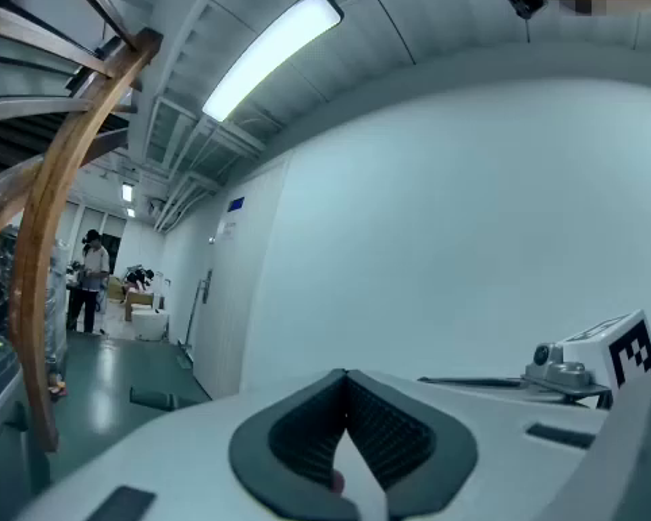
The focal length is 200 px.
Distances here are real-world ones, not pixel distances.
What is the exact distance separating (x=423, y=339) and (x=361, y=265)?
15.66 inches

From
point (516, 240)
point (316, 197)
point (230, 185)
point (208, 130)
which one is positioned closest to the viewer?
point (516, 240)

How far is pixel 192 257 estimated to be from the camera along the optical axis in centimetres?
278.4

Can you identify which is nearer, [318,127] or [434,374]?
[434,374]

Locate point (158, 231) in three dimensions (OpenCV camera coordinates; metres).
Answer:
(-5.109, -0.935, 5.395)

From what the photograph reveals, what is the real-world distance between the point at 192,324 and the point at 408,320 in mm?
2442

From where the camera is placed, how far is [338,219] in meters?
1.03

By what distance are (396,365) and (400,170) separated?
0.84m

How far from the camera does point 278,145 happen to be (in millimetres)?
1784

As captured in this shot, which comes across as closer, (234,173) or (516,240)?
(516,240)

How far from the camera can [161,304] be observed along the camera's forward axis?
405.4 cm

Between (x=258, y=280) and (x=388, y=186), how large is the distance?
3.237ft

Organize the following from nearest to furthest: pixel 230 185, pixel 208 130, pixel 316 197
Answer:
1. pixel 316 197
2. pixel 208 130
3. pixel 230 185

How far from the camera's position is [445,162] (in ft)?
2.42

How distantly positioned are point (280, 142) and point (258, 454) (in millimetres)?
2133

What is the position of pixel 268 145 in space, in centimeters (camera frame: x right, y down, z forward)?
(-60.6, -119.4, 195.6)

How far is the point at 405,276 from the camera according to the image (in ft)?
2.40

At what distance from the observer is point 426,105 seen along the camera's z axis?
0.87 m

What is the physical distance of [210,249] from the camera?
2341mm

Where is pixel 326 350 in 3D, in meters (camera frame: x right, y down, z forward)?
(-0.002, 0.405, 0.869)

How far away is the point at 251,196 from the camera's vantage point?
177.9 cm

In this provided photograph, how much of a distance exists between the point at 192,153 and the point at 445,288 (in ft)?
10.64

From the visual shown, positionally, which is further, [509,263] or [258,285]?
[258,285]
